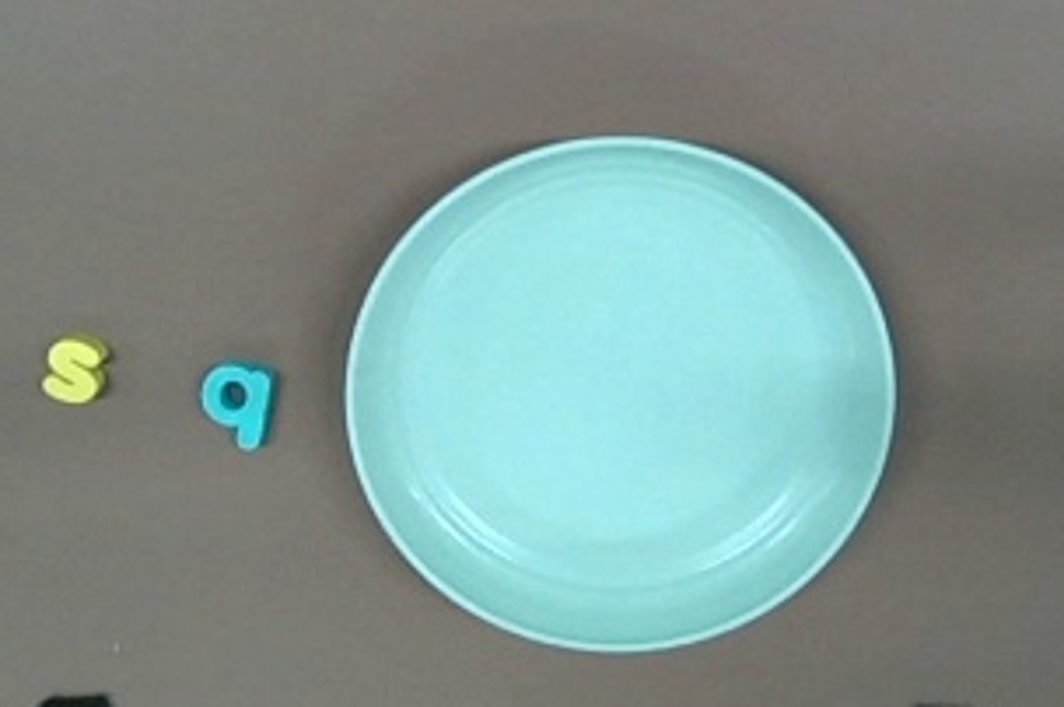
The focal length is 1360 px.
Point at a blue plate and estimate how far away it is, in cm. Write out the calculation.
Pixel: (624, 351)
Endpoints: (348, 393), (894, 393)
Apparent span = 894 - 348 = 546 px
Real span ≈ 19.8 cm
Depth = focal length × real span / apparent span = 1360 × 19.8 / 546 = 49.3 cm
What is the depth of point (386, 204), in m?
0.496
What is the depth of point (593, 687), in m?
0.548
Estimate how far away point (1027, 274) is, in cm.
50.6
